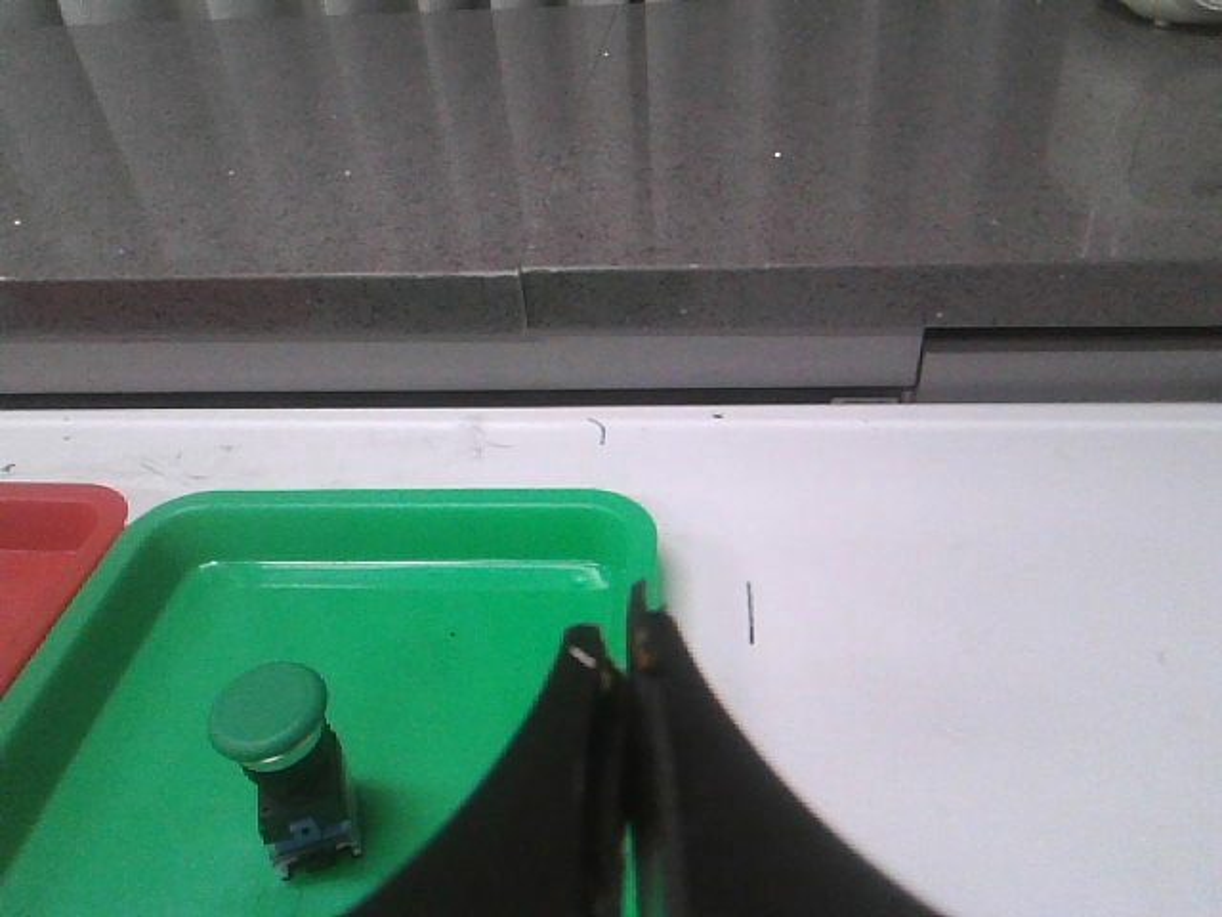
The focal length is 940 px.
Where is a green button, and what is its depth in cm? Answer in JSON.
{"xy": [270, 711], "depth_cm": 30.4}
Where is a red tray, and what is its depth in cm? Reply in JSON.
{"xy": [58, 526], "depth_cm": 48.3}
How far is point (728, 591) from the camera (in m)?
0.441
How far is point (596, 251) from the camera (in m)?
0.530
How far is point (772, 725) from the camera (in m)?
0.381
